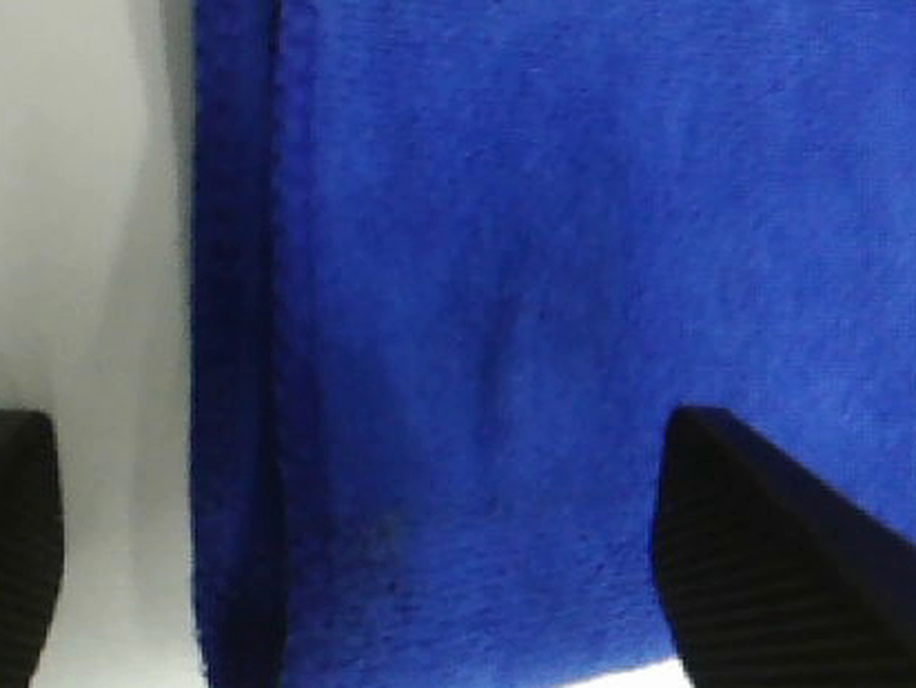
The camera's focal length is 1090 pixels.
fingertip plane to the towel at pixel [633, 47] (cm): 4
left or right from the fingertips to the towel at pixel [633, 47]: right
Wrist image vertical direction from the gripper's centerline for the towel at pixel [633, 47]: up
